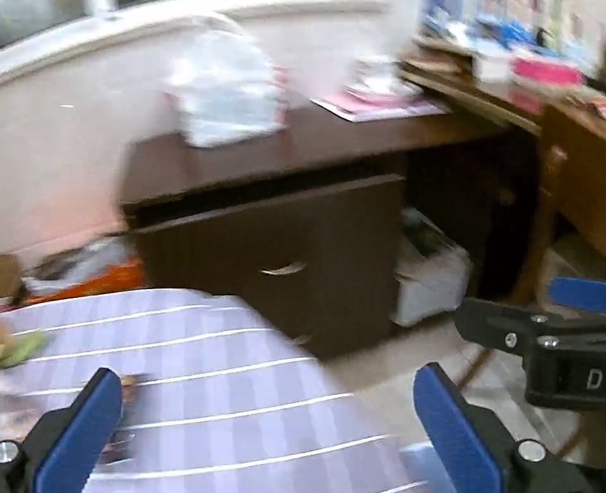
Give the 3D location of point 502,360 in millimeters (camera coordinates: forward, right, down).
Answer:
(1052, 626, 341)

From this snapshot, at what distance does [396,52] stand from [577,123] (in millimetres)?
747

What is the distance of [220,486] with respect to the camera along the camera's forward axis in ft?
0.638

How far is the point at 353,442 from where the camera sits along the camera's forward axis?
0.217 meters

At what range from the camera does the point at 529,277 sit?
27.45 inches

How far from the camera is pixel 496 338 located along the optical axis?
13.4cm

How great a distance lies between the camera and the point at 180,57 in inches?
32.42

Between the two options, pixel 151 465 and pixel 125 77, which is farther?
pixel 125 77

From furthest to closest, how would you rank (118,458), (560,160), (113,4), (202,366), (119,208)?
(113,4)
(119,208)
(560,160)
(202,366)
(118,458)

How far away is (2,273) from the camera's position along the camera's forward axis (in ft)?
3.292

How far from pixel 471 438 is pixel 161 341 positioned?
269mm

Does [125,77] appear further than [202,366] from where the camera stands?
Yes

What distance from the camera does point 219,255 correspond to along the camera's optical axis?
2.471 ft

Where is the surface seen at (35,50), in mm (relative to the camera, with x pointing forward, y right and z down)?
(807, -741, -577)

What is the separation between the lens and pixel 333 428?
8.90 inches

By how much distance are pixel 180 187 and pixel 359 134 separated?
0.415 m

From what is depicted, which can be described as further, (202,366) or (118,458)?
(202,366)

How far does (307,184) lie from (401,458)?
60.5cm

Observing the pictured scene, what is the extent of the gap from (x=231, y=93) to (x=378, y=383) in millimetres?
842

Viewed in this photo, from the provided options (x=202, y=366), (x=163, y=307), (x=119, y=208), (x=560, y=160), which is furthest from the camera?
(x=119, y=208)

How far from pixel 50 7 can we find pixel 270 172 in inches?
34.46

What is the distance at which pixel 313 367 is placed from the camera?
269 mm

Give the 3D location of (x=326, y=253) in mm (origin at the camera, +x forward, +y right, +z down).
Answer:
(836, 50, 15)
